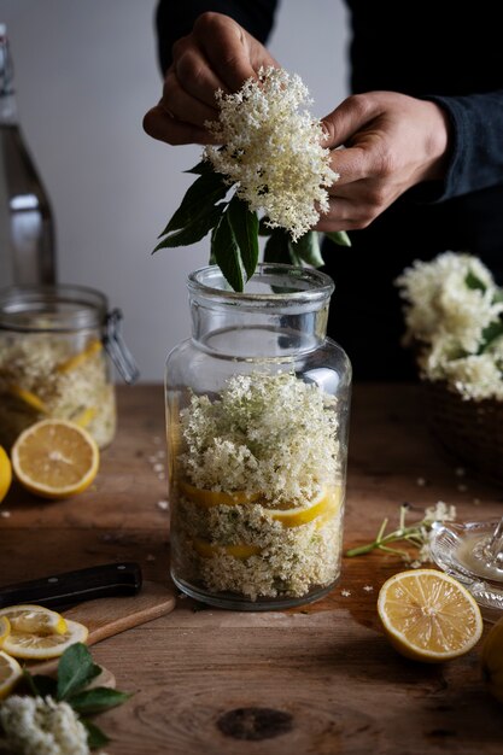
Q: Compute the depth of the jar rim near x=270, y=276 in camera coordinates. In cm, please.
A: 91 cm
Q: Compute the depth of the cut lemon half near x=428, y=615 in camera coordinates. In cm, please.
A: 85 cm
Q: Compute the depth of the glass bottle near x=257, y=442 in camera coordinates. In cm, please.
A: 86 cm
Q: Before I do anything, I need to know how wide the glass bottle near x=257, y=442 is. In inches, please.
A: 4 in
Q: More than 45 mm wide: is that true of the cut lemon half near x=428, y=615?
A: yes
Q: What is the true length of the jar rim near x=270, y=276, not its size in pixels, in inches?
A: 4 in
